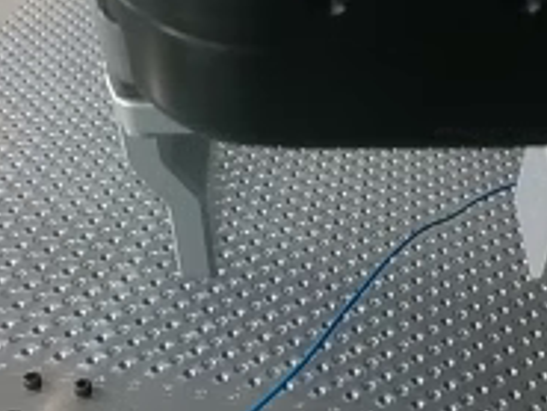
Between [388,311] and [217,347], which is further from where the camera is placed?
[388,311]

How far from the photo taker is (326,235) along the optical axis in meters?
0.672

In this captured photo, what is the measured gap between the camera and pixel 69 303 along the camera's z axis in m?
0.591

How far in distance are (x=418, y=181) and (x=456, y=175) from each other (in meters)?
0.038

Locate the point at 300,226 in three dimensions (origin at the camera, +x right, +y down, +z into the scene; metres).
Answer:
(0.020, 0.016, 0.679)

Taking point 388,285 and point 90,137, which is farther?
point 90,137

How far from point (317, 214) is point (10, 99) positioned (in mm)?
307

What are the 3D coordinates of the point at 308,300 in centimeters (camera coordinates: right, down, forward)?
(2.4, 6.5, 60.9)

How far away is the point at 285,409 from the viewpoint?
0.524 metres

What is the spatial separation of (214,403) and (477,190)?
0.323 metres

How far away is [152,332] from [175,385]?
0.049 metres

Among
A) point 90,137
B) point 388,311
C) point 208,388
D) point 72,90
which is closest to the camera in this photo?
point 208,388

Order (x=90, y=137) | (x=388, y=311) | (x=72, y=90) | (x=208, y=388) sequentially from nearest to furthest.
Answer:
(x=208, y=388) → (x=388, y=311) → (x=90, y=137) → (x=72, y=90)

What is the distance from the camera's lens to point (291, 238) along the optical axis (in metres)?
0.666

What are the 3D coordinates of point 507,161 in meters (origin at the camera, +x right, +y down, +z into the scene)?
(0.205, -0.039, 0.782)

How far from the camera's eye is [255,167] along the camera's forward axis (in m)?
0.747

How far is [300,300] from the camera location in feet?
1.998

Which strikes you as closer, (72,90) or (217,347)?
(217,347)

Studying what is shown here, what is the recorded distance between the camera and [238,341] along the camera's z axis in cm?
56.9

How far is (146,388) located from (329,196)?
0.248 metres

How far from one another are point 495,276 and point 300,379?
183mm

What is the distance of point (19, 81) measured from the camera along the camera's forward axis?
0.837 m

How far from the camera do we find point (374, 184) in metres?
0.737
